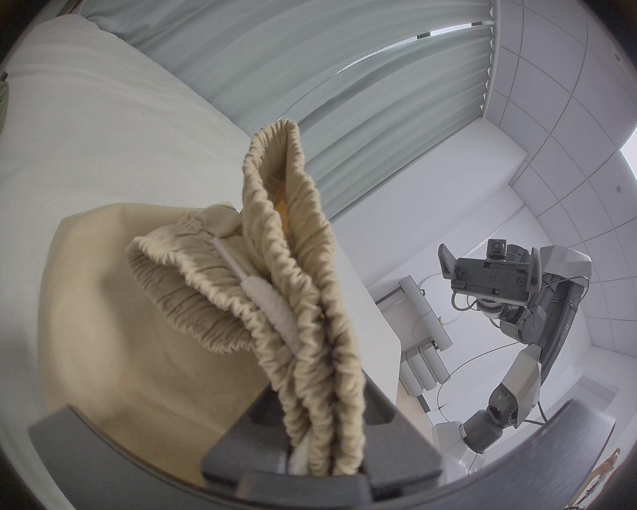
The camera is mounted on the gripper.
Query: In this image, which is closer: pixel (361,227) or pixel (357,135)?
Result: Pixel (357,135), by the look of it.
Query: In this picture, how far from the camera is pixel (460,116)?
Result: The camera is 4.9 feet from pixel (460,116).
Query: What is the distance between the camera and pixel (354,116)?
Result: It's about 3.8 feet away.
Query: How far from the camera would you say pixel (411,354) is?
Result: Estimated at 6.2 feet.
Query: Let me know the depth of pixel (426,166).
Result: 6.1 feet or so.
